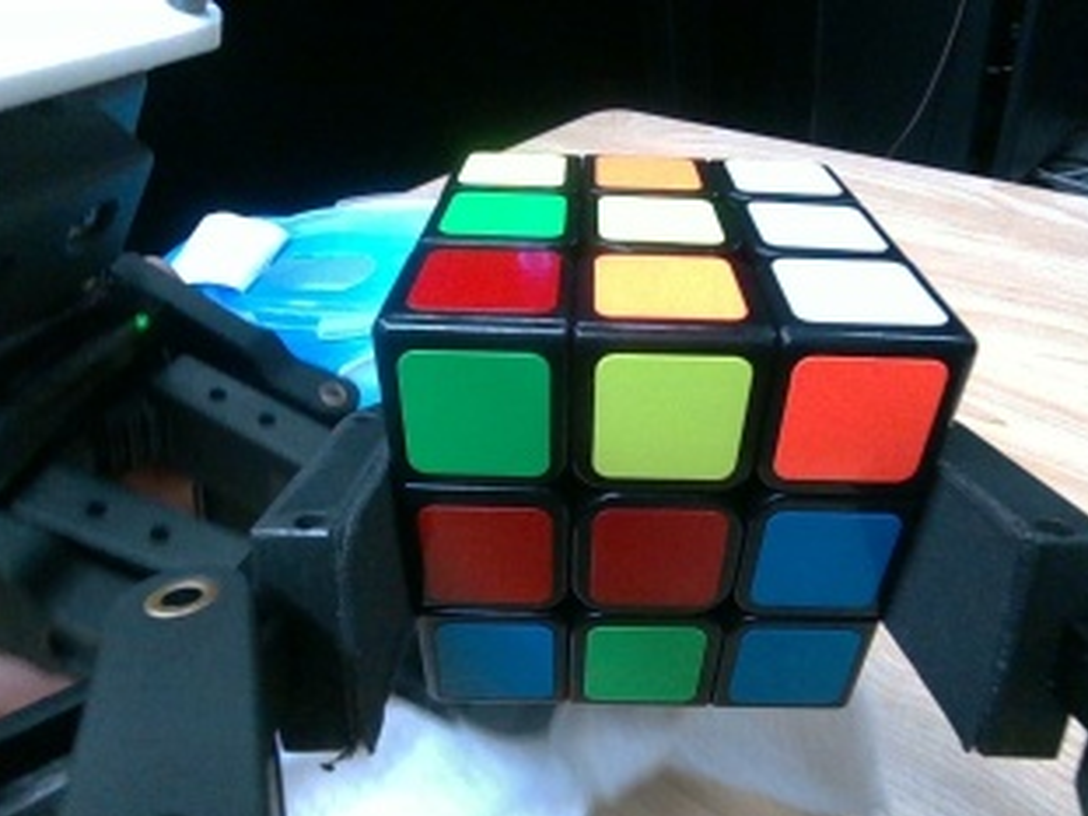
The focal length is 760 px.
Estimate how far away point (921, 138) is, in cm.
140.0
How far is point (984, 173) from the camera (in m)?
1.41
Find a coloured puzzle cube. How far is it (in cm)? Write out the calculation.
Pixel: (676, 351)
Edge pixels: (388, 427), (941, 434)
Size in the image = sqrt((941 - 388)**2 + (434 - 427)**2) = 553 px
True size ~ 5.8 cm
Depth = focal length * true size / size in the image = 760 * 5.8 / 553 = 8.0 cm
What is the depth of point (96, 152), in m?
0.10
